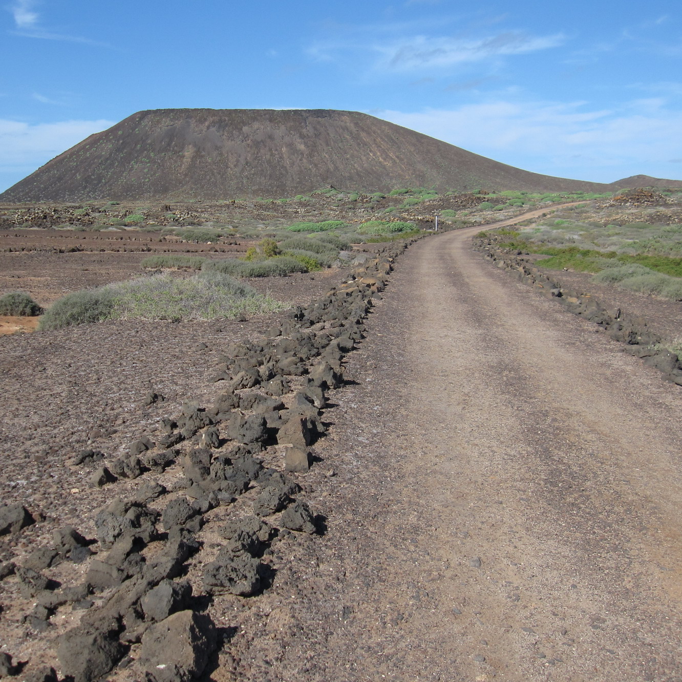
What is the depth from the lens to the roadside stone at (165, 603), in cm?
332.8
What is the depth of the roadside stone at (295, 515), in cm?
432.0
